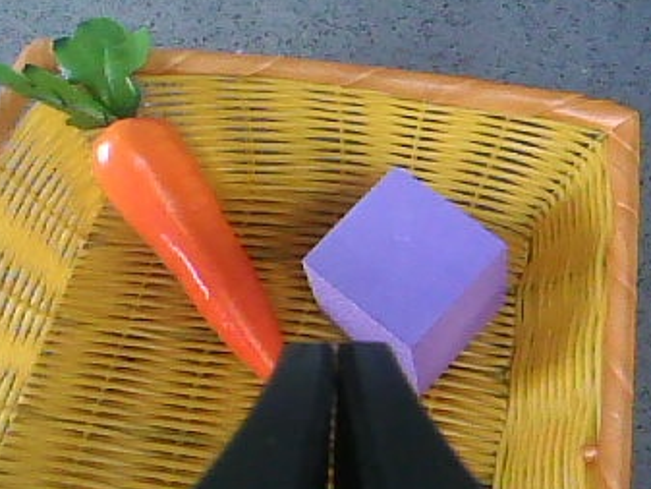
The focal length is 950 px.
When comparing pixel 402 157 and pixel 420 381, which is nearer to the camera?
pixel 420 381

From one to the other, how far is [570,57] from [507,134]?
10.7 cm

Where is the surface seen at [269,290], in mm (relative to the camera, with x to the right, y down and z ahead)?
(-26, 22, 449)

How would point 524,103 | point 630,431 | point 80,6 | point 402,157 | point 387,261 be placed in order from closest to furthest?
point 630,431
point 387,261
point 524,103
point 402,157
point 80,6

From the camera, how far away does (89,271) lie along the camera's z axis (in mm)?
462

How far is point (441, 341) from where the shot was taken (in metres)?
0.389

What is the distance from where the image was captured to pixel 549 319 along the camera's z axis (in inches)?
16.08

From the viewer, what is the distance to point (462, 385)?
0.422 m

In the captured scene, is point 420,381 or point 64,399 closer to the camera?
point 420,381

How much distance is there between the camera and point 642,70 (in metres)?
0.498

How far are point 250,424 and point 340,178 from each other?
0.375 m

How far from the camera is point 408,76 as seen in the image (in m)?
0.427

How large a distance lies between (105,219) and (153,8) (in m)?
0.148

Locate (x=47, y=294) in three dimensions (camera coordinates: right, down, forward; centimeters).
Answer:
(-13.0, 2.3, 44.9)

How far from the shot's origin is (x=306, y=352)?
0.109 metres

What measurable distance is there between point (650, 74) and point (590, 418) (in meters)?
0.218

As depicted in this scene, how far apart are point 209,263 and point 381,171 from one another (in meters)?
0.098

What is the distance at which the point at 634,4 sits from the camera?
0.518m

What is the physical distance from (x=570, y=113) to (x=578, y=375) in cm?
11.6

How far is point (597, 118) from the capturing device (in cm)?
41.3

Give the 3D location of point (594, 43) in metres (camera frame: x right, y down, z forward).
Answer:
(0.145, -0.109, 0.509)

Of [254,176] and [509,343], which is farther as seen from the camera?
[254,176]

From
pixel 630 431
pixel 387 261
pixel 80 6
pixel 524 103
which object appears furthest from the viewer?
pixel 80 6
